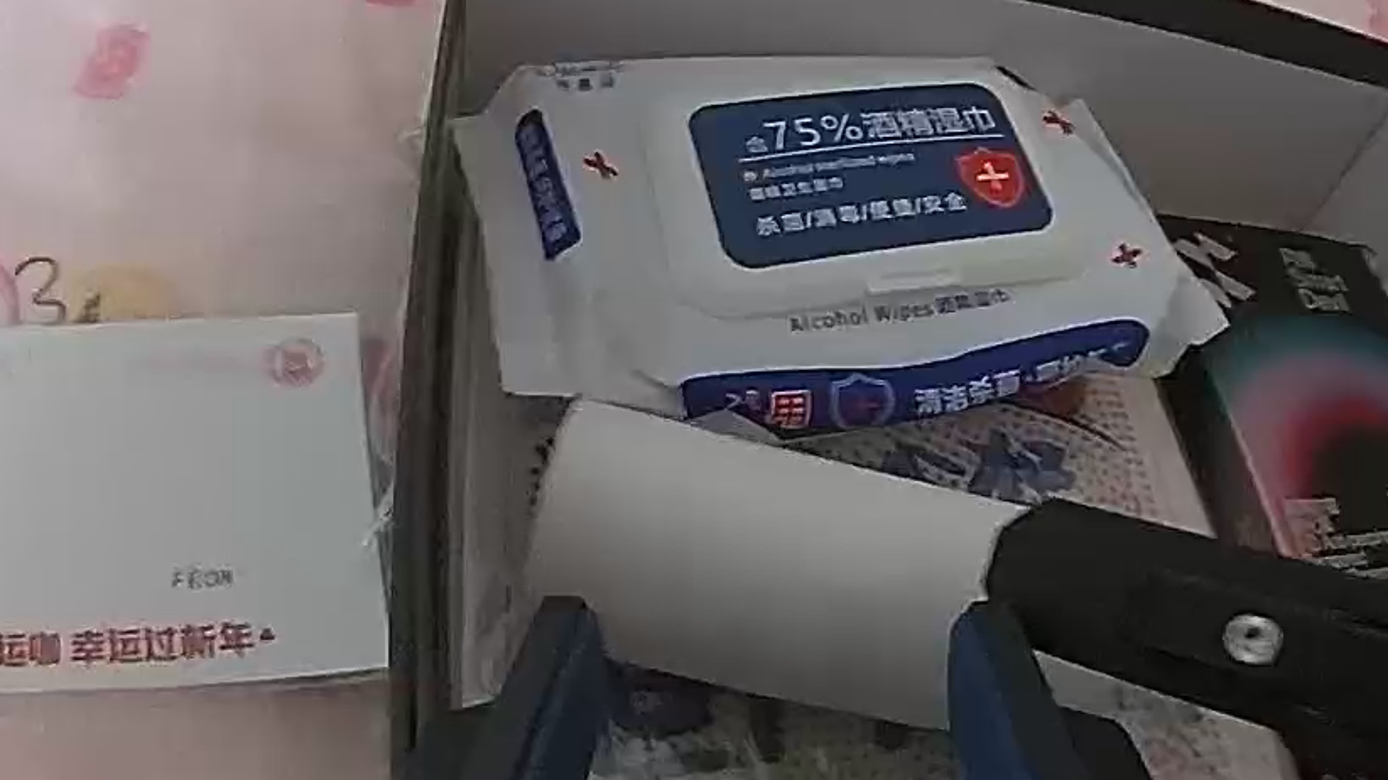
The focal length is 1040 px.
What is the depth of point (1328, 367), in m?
0.27
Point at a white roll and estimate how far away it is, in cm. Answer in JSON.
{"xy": [757, 569], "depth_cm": 15.7}
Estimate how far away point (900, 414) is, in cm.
20.2
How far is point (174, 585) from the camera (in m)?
0.18
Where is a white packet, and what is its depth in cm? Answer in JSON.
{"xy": [786, 242], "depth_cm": 20.9}
